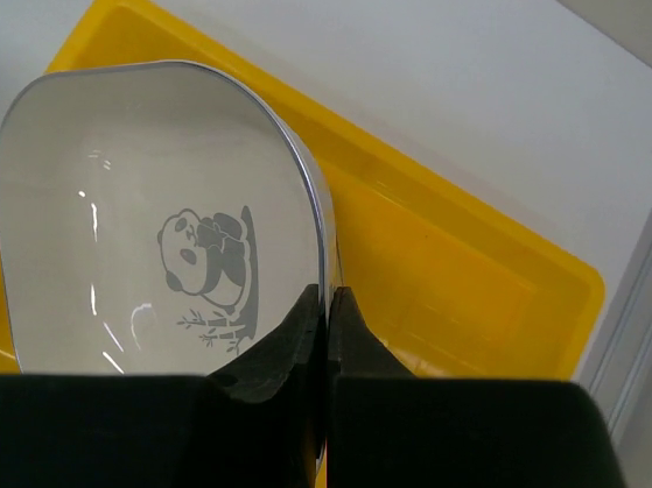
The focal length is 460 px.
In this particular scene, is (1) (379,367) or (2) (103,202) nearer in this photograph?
(1) (379,367)

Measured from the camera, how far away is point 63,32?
31.5cm

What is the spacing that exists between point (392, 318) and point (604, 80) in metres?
0.276

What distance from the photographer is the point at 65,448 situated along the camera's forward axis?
0.032m

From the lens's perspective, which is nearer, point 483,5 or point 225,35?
point 225,35

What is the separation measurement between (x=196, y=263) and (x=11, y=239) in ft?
0.235

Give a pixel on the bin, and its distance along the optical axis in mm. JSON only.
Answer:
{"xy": [465, 275], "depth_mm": 349}

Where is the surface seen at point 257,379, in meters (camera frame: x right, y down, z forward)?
(-0.011, 0.022, 0.076)

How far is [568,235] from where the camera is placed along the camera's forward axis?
36.6cm

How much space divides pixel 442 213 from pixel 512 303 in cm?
10.2

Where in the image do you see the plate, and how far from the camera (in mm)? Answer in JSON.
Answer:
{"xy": [139, 193], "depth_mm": 190}

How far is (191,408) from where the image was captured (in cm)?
3.4

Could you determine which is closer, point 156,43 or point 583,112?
point 156,43

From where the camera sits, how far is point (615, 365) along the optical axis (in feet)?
1.282

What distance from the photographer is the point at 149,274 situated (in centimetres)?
19.5

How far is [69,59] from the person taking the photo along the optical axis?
25.8 centimetres

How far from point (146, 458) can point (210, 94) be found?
0.491ft

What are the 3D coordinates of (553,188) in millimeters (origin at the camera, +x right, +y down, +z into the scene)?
(187, -46, 366)

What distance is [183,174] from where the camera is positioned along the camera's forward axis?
0.600ft
